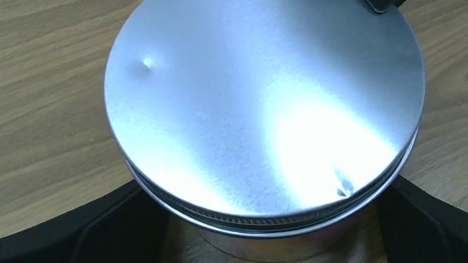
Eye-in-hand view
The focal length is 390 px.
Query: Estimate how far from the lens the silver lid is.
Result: 9.5 centimetres.
